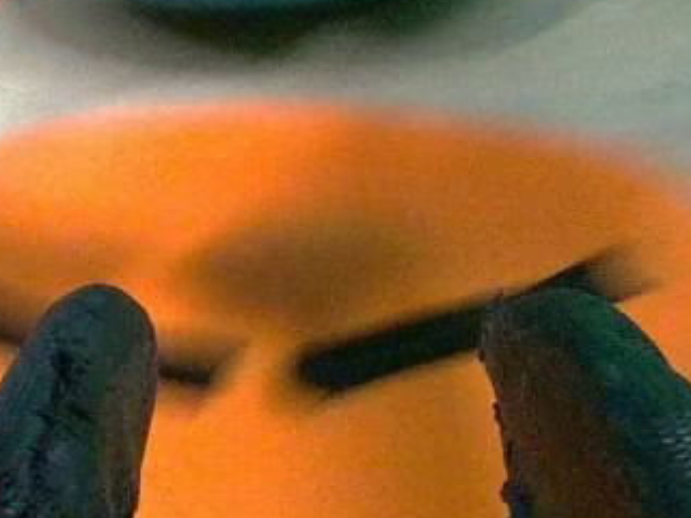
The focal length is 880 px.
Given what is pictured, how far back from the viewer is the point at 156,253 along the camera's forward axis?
230 mm

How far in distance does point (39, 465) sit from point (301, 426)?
133 mm

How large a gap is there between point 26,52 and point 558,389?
0.953ft

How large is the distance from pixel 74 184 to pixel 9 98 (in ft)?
0.243

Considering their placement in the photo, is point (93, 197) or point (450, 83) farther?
point (450, 83)

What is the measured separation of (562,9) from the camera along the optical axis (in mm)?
332

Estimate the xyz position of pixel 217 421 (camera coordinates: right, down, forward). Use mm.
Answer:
(-29, 37, 195)

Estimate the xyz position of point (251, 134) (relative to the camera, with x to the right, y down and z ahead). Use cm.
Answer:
(-2.9, -3.7, 25.9)

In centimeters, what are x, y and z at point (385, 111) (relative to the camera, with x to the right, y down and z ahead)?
(1.2, -4.8, 28.3)

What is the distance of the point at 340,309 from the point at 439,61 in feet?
0.410

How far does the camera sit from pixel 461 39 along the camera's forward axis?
0.318 m

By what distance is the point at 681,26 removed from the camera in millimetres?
320

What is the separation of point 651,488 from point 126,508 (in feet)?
0.150

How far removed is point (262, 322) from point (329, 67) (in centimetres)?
12.2

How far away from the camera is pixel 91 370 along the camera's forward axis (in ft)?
0.255

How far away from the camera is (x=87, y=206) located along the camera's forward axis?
0.794ft

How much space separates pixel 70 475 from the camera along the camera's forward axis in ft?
0.212

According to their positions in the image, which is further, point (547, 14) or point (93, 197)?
point (547, 14)

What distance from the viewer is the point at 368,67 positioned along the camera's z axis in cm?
30.4

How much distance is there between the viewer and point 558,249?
0.753ft

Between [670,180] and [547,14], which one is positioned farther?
[547,14]
